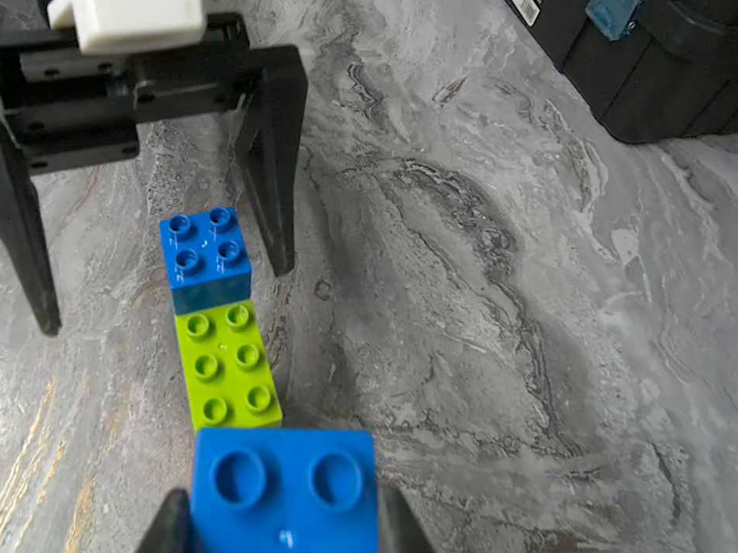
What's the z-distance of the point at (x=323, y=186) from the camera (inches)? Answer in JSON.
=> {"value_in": 15.6}
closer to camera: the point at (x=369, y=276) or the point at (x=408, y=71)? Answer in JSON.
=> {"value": "point at (x=369, y=276)"}
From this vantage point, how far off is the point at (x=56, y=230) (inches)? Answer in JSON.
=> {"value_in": 12.9}
